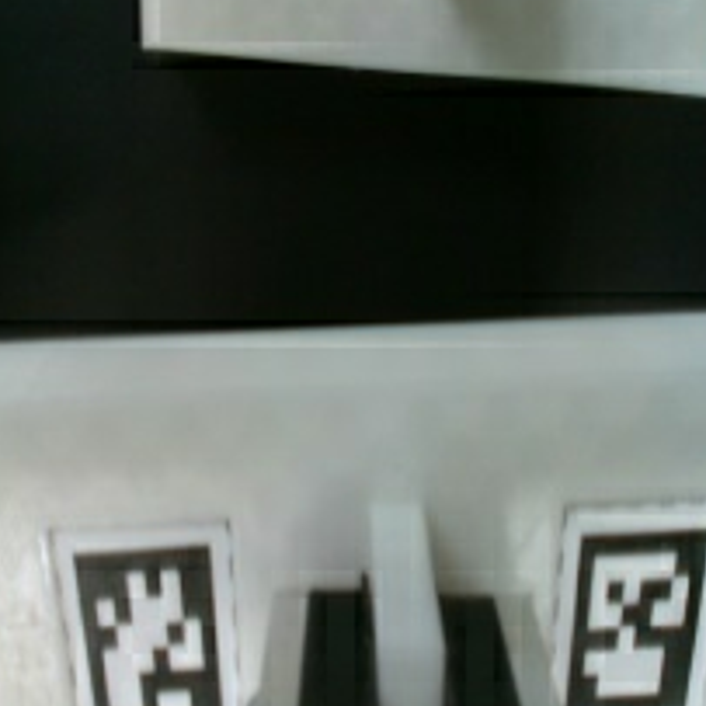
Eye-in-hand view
**closest to cam between the point at x=523, y=74 and the point at x=467, y=276? Answer in a sentence.**
Of the point at x=523, y=74 and the point at x=467, y=276, the one in front from the camera's view is the point at x=523, y=74.

**How far is the point at x=116, y=8 from me, looking through this camera, in cm? Roughly is fine. Answer in a sentence.**
The photo places the point at x=116, y=8 at a depth of 12 cm.

**Distance of the point at x=408, y=286 from the lens, in cm? Roughly is fine. Answer in a sentence.**
From the look of it, the point at x=408, y=286 is 14 cm from the camera.

**I'm checking: the point at x=227, y=123 further than 6 cm from the camera?**
yes

**How far back from the lens is the point at x=377, y=238, in cm? Roughly is fine. Answer in a sentence.**
Relative to the camera, the point at x=377, y=238 sits at a depth of 13 cm.

**Can you tell how far the point at x=697, y=26 is from the camera, in cm? Roughly is fine. Answer in a sentence.**
The point at x=697, y=26 appears at a camera distance of 11 cm.

